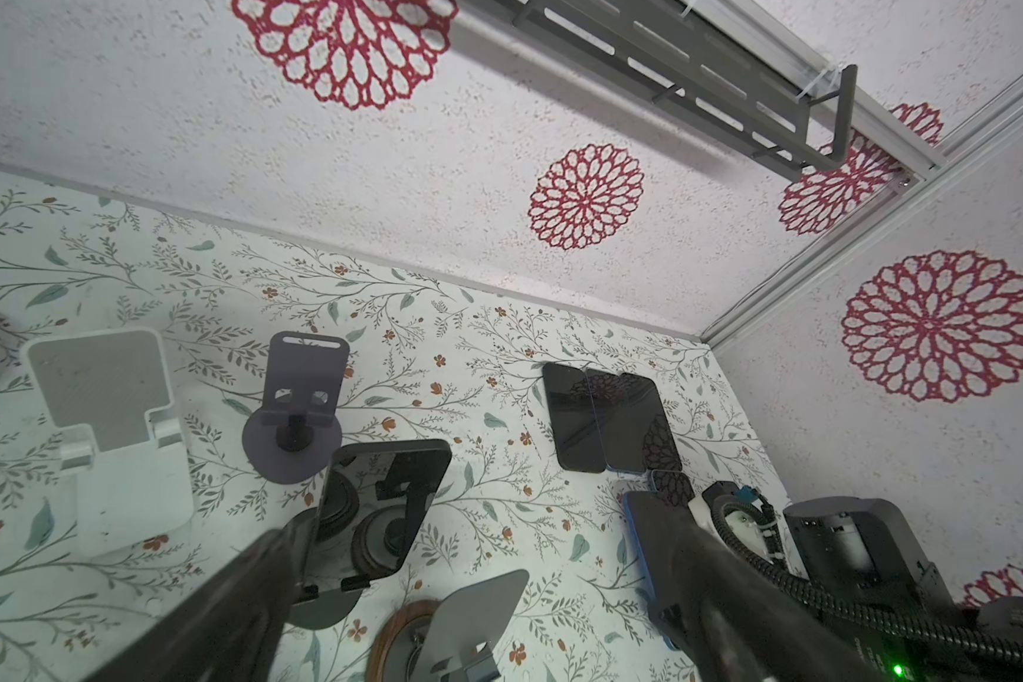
<question>What length does the phone at (567, 383) have in millimetres?</question>
<answer>142</answer>
<question>quick check: the grey stand at (446, 648) or the phone at (567, 383) closer to cam?</question>
<answer>grey stand</answer>
